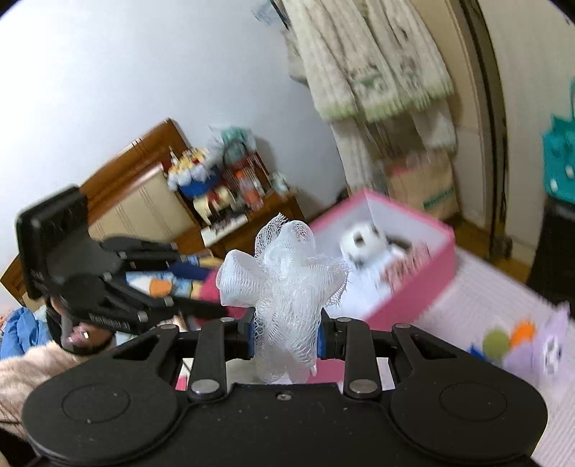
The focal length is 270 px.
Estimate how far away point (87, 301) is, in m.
0.154
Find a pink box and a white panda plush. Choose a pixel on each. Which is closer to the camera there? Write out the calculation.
Pink box: pixel (420, 289), depth ~ 32.0 cm
White panda plush: pixel (362, 242), depth ~ 42.3 cm
Comparison: 32.0 < 42.3
Closer to the camera: pink box
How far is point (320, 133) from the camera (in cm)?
140.0
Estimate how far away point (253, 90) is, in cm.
117.6
